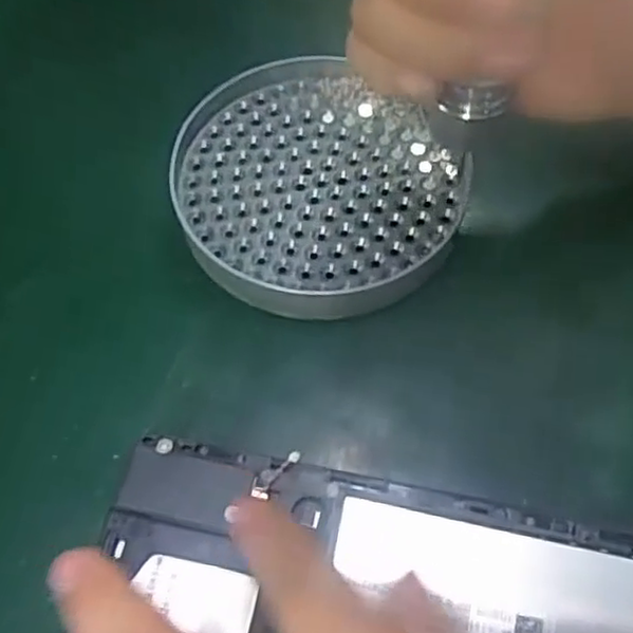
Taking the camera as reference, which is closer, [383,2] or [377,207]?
[383,2]

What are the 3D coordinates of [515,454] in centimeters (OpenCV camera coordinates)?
(6.8, 4.8, 25.0)

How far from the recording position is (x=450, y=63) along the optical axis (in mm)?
196

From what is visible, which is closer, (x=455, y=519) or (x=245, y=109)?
(x=455, y=519)

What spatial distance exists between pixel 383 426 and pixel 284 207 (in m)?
0.094

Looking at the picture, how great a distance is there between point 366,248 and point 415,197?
3.2cm

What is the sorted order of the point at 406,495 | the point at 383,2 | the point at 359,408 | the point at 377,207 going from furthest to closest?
the point at 377,207
the point at 359,408
the point at 406,495
the point at 383,2

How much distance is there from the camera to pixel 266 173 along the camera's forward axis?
291 millimetres

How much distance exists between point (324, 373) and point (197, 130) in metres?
0.117

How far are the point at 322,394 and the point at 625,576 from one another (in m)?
0.110

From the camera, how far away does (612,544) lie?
0.209 metres

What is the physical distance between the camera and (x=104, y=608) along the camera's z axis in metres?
0.176

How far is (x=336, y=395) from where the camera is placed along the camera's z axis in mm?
258

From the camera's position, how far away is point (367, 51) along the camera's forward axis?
0.694 ft

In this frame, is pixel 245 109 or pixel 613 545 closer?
pixel 613 545

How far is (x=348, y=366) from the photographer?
26.4cm

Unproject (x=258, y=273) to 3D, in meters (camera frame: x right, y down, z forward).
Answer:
(-0.022, -0.016, 0.270)

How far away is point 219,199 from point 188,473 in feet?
0.375

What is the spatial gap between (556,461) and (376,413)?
6.3 cm

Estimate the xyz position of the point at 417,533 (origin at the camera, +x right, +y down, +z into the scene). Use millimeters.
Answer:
(29, 63, 212)

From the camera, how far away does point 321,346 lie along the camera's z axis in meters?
0.266

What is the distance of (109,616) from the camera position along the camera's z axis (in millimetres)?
173

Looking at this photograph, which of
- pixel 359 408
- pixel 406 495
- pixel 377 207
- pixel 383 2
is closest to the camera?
pixel 383 2
